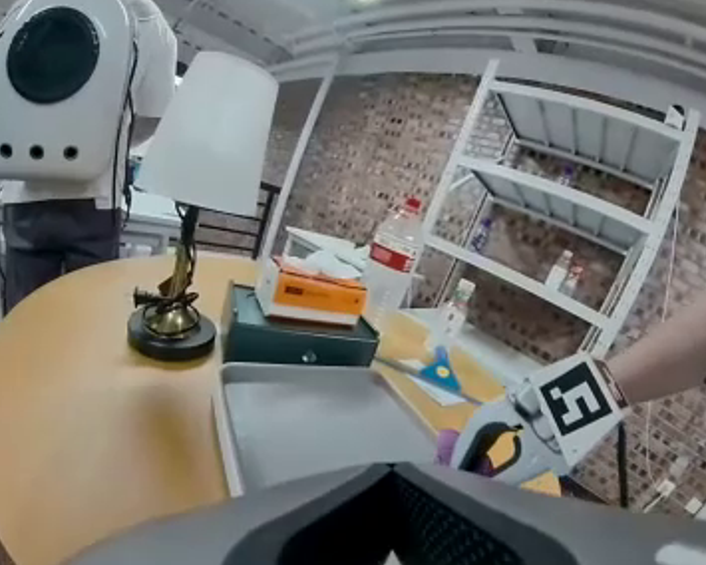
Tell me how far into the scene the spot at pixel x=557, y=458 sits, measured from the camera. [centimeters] about 20.7 cm
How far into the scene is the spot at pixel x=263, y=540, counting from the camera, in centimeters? about 5.3 cm
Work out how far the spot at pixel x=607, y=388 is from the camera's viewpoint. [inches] about 7.4 in
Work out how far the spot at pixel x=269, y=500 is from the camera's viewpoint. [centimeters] about 7.1 cm
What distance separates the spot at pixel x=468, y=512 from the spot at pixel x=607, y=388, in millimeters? about 222 mm
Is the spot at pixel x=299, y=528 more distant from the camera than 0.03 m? yes
